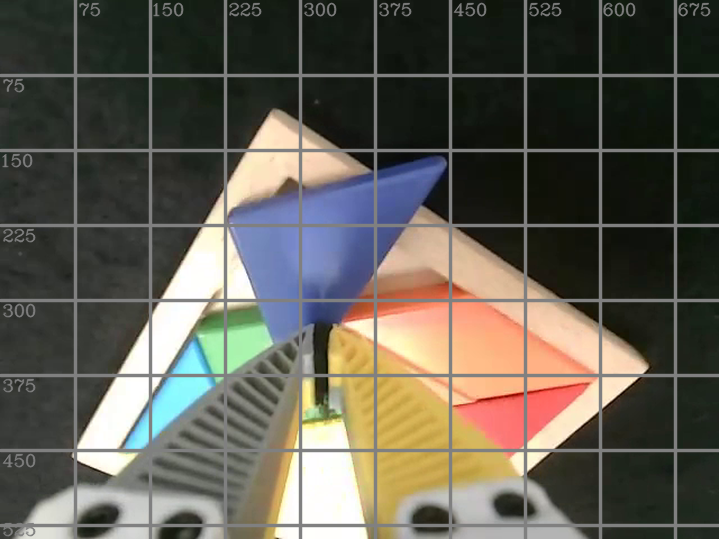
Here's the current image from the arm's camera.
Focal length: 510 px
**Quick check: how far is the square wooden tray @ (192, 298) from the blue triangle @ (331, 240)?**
~4 cm

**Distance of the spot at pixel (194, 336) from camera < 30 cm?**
Yes

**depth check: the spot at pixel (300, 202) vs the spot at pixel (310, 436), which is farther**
The spot at pixel (310, 436)

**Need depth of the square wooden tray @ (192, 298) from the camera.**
~12 cm

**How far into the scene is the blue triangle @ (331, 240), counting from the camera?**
~11 cm

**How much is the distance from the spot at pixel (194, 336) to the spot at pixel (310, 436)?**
~5 cm

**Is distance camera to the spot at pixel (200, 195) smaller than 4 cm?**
No

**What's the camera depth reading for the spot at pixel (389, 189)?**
~10 cm

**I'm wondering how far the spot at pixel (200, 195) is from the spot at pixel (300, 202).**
~2 cm

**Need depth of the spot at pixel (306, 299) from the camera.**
~12 cm

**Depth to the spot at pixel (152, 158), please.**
~10 cm

